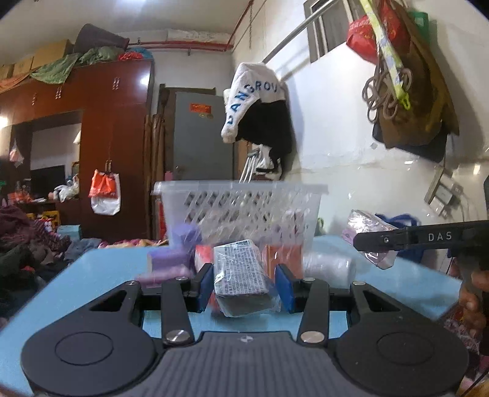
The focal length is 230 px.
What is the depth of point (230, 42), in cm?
253.2
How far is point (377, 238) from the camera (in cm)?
17.7
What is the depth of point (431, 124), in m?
0.390
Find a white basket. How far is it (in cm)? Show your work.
Location: (265, 213)
Endpoints: (164, 210), (317, 217)
Size in the image = √((317 − 164)² + (217 − 210)²) = 153 px
Physical size ≈ 24.2 cm
Distance = focal length × physical size ÷ size in the image = 230 × 24.2 ÷ 153 = 36.4 cm
